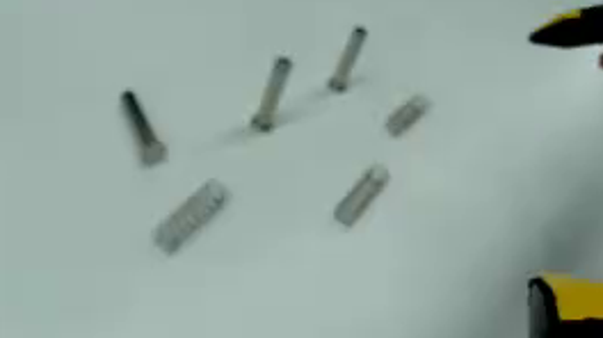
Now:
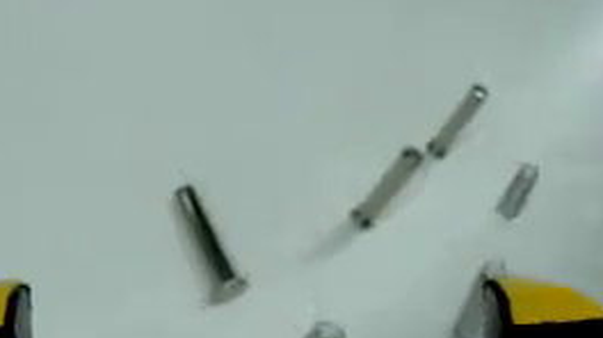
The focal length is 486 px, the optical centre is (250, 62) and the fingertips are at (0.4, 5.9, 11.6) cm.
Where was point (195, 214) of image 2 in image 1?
[133, 109]
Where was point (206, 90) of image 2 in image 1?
[156, 39]
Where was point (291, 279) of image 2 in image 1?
[196, 158]
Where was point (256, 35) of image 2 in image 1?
[203, 5]
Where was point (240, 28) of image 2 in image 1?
[191, 1]
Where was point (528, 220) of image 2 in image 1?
[415, 139]
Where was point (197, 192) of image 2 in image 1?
[137, 98]
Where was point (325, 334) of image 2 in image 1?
[214, 191]
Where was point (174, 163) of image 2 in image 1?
[124, 83]
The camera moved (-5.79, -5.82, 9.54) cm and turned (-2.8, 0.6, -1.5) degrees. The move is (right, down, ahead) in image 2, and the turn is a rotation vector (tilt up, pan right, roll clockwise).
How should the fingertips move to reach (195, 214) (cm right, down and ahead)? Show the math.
In image 1: (133, 109)
Lens distortion: small
With the camera's turn undone = (133, 109) rotated by (2.8, -0.6, 1.5) degrees = (127, 82)
Parallax in y = 82 - 214 = -132 px
Pixels from centre = 82 - 62 = 20 px
Depth = (focal length * move down - pixels from centre * move ahead) / parallax = (486 * (-5.82) - 20 * 9.54) / (-132) = (-2828.52 - 190.8) / (-132) = -3019.32 / (-132) = 22.9 cm
Right of the camera ~ -2.7 cm
Down from the camera ~ 7.5 cm
Offset = (right, down, depth) - fingertips = (-2.7, 7.5, 22.9) - (0.4, 5.9, 11.6) = (-3.1, 1.6, 11.3) cm
Between the fingers? no
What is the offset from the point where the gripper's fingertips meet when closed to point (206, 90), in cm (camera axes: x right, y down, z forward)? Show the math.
In image 1: (156, 39)
Lens distortion: small
With the camera's turn undone = (156, 39) rotated by (2.8, -0.6, 1.5) degrees = (151, 13)
Parallax in y = 13 - 90 = -77 px
Pixels from centre = 13 - 62 = -49 px
Depth = (focal length * move down - pixels from centre * move ahead) / parallax = (486 * (-5.82) - (-49) * 9.54) / (-77) = (-2828.52 - (-467.46)) / (-77) = -2361.06 / (-77) = 30.7 cm
Right of the camera = (x - centre x) * depth / focal length = (206 - 250) * 30.7 / 486 = -2.8 cm
Down from the camera = (y - centre y) * depth / focal length = (90 - 62) * 30.7 / 486 = 1.8 cm
Offset = (right, down, depth) - fingertips = (-2.8, 1.8, 30.7) - (0.4, 5.9, 11.6) = (-3.2, -4.1, 19.1) cm
Between the fingers? no
